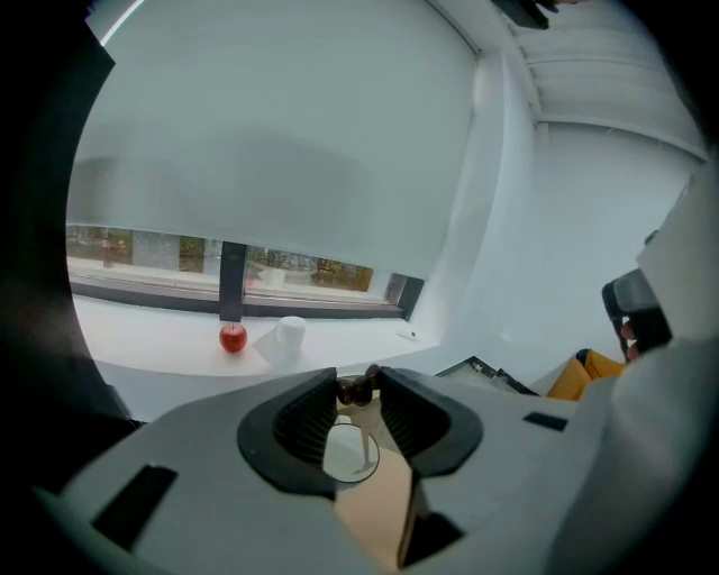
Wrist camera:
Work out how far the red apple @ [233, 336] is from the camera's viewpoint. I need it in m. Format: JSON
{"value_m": 0.392}

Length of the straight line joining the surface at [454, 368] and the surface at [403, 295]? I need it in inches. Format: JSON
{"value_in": 38.0}

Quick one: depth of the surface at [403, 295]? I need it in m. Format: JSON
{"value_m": 1.080}

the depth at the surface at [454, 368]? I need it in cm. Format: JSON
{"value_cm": 137.7}

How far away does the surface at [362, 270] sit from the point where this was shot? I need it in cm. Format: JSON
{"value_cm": 103.9}

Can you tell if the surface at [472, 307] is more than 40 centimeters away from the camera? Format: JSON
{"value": true}

